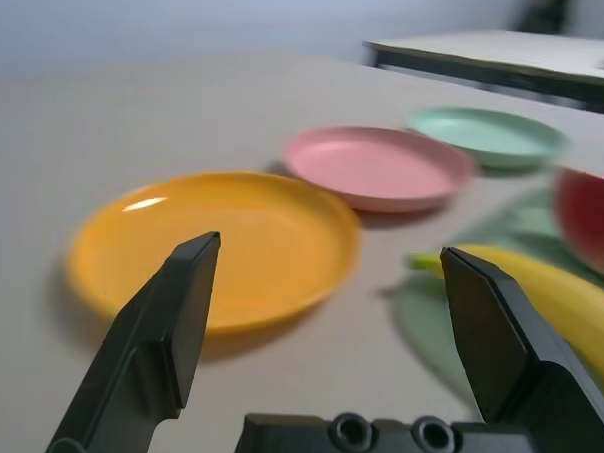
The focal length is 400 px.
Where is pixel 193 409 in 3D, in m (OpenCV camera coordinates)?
(-0.054, 0.092, 0.194)

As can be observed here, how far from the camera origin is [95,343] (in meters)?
0.226

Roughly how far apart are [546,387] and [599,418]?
12 mm

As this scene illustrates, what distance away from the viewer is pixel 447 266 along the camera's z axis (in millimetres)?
121

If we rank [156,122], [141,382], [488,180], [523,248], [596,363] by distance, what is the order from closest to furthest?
[141,382] → [596,363] → [523,248] → [488,180] → [156,122]

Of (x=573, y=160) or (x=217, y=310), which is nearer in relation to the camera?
(x=217, y=310)

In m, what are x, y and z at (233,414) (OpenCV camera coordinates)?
(-0.034, 0.093, 0.193)

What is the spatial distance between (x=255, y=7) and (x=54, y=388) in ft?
3.274

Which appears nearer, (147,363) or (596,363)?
(147,363)

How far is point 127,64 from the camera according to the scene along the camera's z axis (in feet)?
2.800

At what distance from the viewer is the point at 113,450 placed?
6.7 centimetres

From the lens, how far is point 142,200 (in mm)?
334

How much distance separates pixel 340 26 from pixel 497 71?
46.3cm

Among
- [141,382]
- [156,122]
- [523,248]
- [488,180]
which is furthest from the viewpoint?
[156,122]

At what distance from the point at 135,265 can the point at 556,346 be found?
0.259 m

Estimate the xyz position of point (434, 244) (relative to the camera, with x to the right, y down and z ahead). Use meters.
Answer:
(0.109, 0.015, 0.327)

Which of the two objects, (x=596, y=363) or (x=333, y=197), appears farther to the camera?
(x=333, y=197)

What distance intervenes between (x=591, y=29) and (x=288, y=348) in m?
2.099

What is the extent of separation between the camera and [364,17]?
1236 millimetres

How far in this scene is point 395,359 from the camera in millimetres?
225

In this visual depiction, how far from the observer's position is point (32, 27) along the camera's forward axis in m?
0.718

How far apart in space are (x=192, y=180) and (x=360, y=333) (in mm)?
215

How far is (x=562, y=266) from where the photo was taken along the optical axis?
30.0 centimetres
